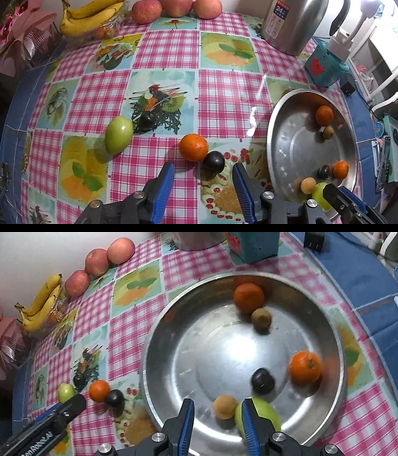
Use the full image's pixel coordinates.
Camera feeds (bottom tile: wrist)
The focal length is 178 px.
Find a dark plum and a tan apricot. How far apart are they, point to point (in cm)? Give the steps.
Dark plum: pixel (263, 381), depth ≈ 17.9 cm
Tan apricot: pixel (225, 406), depth ≈ 17.7 cm
Difference in the image plane ≈ 4.8 cm
Depth difference = 17.9 − 17.7 = 0.2 cm
Distance = √(difference in the image plane² + depth difference²) = √(4.8² + 0.2²) = 4.8 cm
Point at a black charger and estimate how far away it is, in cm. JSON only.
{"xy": [314, 235], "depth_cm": 22.5}
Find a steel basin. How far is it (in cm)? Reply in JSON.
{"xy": [159, 339], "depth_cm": 22.0}
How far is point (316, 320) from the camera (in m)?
0.187
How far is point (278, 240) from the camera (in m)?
0.236
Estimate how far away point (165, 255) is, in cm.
33.0
